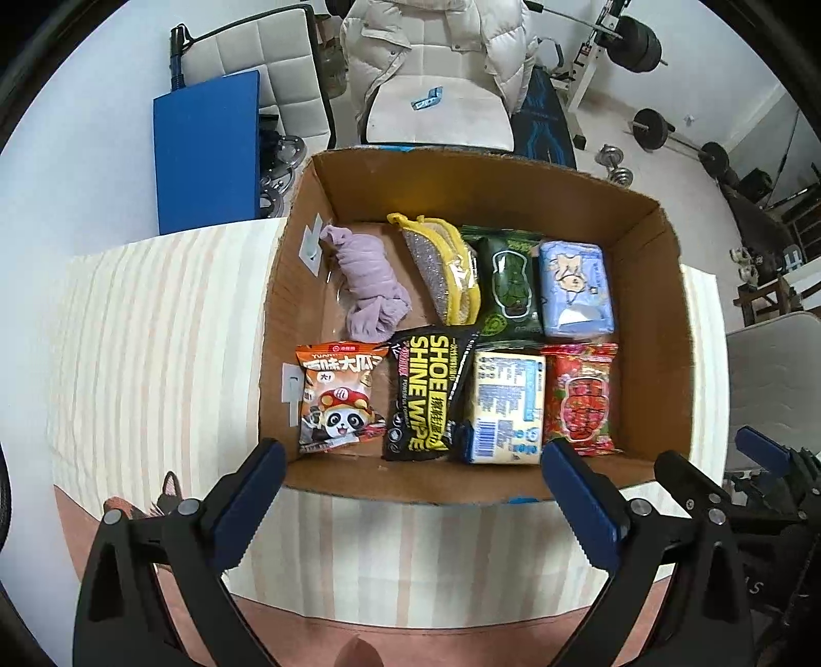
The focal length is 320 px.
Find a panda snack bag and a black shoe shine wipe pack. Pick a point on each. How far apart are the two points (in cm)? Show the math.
Panda snack bag: pixel (340, 397), depth ≈ 23.8 cm
Black shoe shine wipe pack: pixel (428, 395), depth ≈ 24.8 cm
Offset across the image ≈ 6.8 cm
Depth offset = 24.8 − 23.8 = 1.0 cm
Straight-line distance = √(offset across the image² + depth offset²) = √(6.8² + 1.0²) = 6.9 cm
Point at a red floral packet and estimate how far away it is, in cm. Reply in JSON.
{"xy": [580, 397], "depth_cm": 24.9}
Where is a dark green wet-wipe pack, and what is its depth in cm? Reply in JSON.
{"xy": [508, 279], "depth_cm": 25.4}
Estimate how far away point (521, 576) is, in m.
0.25
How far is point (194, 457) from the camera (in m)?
0.27
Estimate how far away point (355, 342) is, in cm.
25.7
